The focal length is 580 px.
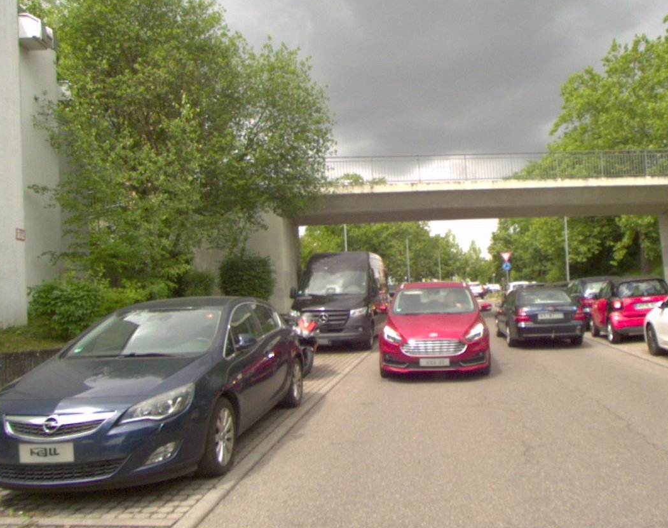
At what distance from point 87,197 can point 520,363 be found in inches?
483

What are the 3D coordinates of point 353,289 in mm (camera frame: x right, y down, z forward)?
(703, 706, 15747)

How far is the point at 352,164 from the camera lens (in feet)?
79.8

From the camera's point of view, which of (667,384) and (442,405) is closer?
(442,405)

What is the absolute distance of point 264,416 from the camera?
6.01m

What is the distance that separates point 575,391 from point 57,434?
686cm

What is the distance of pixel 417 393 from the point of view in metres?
8.72

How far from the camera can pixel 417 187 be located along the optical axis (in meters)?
24.0

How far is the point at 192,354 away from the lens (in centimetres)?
739

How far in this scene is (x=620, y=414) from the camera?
663cm

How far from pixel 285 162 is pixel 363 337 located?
7.51 metres

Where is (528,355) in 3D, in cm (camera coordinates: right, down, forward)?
(445, 204, 1236)

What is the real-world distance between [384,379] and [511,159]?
17153mm

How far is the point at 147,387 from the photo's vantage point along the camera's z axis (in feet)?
15.7

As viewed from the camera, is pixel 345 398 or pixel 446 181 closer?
pixel 345 398

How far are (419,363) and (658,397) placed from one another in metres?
3.61

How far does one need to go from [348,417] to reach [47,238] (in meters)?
10.7

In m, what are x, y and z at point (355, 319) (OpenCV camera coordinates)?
(0.66, 1.34, 13.78)

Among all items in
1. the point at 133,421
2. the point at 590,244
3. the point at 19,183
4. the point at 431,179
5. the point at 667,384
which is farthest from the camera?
the point at 590,244

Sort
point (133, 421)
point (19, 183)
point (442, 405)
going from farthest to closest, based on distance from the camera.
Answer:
point (19, 183)
point (442, 405)
point (133, 421)

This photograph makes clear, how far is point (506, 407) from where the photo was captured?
24.0 feet

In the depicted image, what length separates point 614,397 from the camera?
759cm
